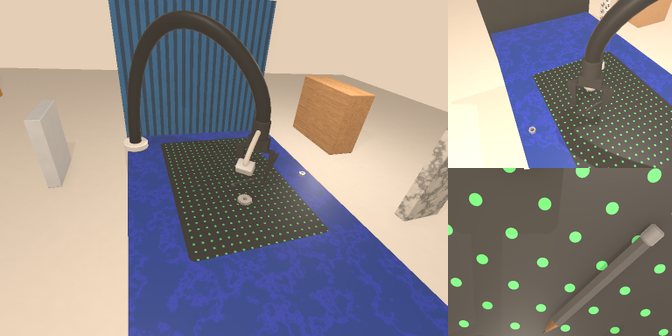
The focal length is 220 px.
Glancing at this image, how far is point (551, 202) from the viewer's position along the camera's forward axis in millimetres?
103

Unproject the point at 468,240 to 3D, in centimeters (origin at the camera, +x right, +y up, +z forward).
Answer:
(-4.5, 0.6, 11.2)

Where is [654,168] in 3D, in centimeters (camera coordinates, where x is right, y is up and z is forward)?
(4.0, 3.6, 9.6)

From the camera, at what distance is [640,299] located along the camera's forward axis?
0.13 m

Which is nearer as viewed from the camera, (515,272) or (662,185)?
(662,185)

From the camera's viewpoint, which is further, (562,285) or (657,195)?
(562,285)

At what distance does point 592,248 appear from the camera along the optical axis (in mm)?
114

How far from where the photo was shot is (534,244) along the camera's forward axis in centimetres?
11.3

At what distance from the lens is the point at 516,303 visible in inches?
5.16

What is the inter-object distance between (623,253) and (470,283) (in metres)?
0.08

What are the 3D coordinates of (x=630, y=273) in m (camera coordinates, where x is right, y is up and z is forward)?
(0.038, -0.011, 0.122)

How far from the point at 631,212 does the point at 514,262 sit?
6.3cm

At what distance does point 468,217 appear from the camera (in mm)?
106

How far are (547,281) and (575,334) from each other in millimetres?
44

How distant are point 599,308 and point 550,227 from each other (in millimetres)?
59

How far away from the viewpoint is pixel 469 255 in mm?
116

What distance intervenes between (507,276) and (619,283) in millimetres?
62

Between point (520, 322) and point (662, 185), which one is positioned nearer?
point (662, 185)

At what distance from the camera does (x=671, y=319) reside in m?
0.14

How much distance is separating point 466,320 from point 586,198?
102mm

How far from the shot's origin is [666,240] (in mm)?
112
